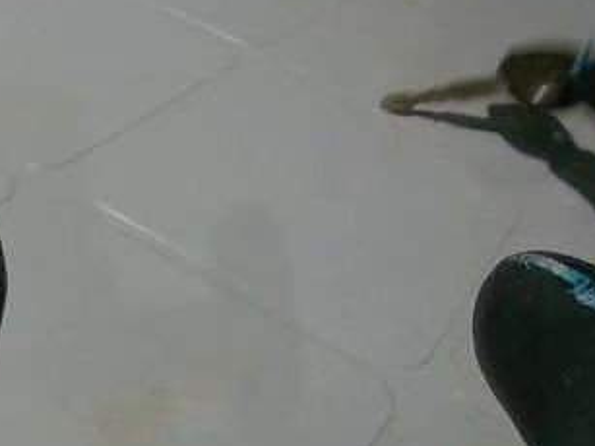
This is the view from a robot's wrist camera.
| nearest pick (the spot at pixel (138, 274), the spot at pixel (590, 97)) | The spot at pixel (138, 274). |
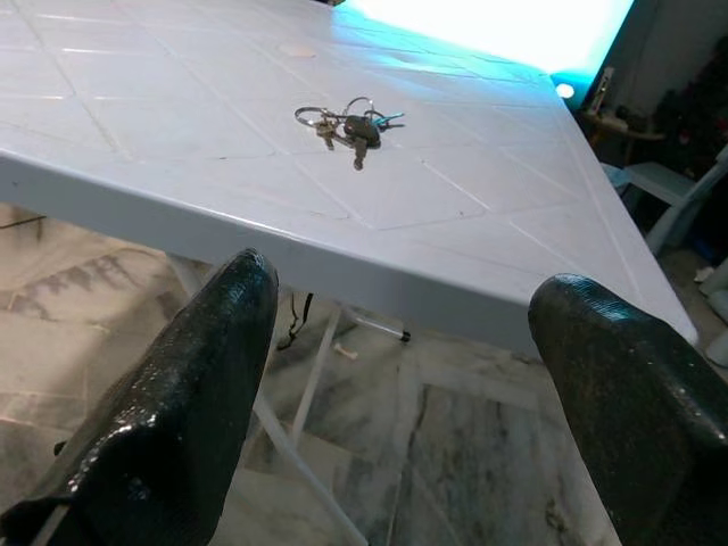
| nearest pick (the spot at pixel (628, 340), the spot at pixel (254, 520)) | The spot at pixel (628, 340). |
